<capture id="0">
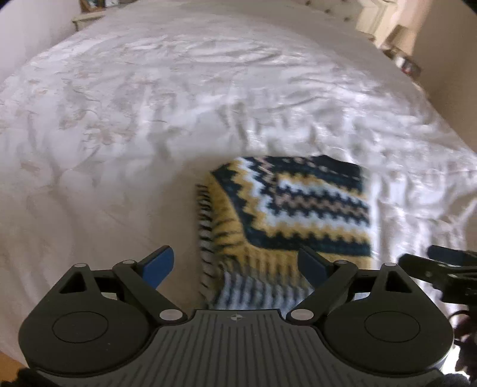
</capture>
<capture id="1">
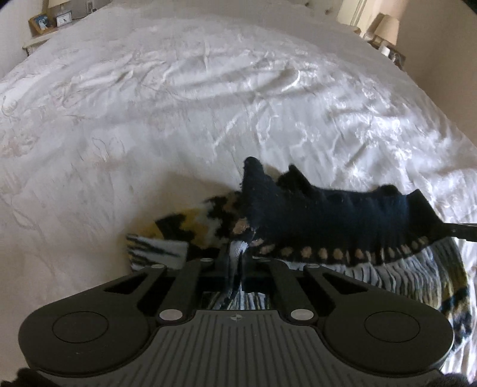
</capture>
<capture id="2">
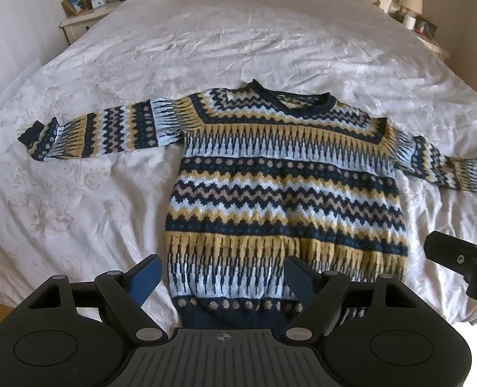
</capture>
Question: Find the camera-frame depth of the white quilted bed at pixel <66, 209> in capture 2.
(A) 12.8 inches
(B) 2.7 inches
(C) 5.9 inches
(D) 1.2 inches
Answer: A

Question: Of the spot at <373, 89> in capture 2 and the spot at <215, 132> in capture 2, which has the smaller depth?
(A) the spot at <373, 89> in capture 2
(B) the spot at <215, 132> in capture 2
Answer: B

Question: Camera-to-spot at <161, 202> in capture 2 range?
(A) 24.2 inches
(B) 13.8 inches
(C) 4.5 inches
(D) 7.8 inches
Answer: B

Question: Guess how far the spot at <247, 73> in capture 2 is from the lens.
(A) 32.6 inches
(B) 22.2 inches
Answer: B

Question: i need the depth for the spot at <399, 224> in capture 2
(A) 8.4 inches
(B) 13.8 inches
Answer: B

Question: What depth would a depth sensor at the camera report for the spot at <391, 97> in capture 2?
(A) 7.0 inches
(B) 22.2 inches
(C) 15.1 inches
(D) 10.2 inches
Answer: B

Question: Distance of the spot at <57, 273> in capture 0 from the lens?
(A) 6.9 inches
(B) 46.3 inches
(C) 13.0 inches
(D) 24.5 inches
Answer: A

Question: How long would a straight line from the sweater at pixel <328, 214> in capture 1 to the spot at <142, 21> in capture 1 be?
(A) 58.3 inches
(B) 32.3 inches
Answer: B

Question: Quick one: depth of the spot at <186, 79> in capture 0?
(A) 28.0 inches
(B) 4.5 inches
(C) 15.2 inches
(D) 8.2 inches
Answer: C

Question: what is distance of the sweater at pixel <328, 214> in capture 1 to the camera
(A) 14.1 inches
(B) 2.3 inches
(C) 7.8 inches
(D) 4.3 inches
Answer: C

